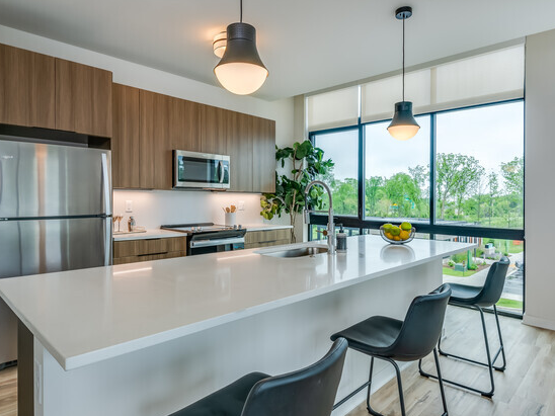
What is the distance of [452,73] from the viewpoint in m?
4.19

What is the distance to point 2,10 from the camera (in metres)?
2.88

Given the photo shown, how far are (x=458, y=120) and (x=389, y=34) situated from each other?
1.60 metres

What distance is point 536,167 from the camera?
351 centimetres

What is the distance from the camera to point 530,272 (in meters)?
3.60

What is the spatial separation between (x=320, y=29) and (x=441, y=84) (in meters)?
1.97

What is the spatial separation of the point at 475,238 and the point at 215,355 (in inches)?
143

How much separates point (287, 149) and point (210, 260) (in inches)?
148

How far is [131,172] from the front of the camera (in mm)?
3679

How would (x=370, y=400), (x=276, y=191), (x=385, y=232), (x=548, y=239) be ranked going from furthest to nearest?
(x=276, y=191)
(x=548, y=239)
(x=385, y=232)
(x=370, y=400)

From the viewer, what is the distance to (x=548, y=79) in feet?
11.3

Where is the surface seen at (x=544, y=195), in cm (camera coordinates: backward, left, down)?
(-348, -261, -12)

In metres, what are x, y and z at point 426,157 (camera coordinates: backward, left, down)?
(-4.45, -1.86, -0.63)

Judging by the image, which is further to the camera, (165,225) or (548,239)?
(165,225)

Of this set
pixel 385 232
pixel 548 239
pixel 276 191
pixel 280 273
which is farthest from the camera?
pixel 276 191

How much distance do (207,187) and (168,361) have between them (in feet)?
10.1

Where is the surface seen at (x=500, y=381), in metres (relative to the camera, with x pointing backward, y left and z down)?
(-2.44, -1.53, 1.19)

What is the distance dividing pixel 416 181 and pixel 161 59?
3326 millimetres

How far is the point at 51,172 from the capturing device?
2789 mm

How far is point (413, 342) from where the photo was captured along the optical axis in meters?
1.52

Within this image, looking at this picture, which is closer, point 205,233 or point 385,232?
point 385,232

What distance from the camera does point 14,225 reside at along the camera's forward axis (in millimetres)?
2621

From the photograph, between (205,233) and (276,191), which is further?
(276,191)
